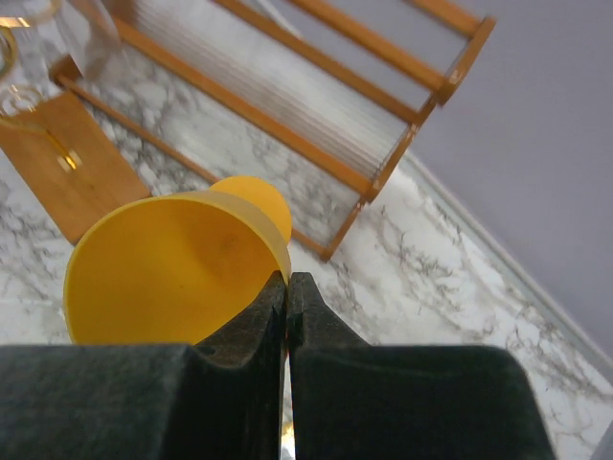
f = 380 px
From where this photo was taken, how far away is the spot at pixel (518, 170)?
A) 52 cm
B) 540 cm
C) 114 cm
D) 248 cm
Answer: A)
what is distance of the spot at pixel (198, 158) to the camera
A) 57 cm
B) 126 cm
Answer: A)
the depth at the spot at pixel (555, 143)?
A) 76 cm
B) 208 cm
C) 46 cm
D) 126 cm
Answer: C)
